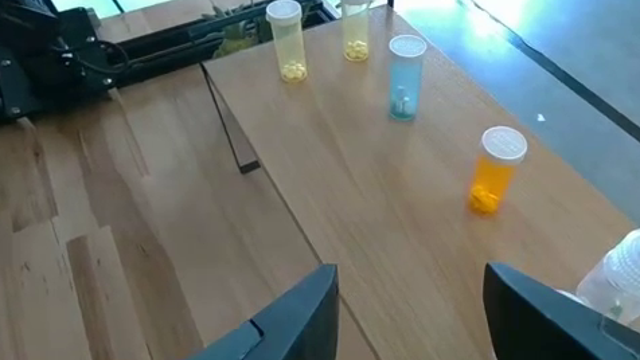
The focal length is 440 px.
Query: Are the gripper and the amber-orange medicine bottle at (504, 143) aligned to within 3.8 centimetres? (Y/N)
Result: N
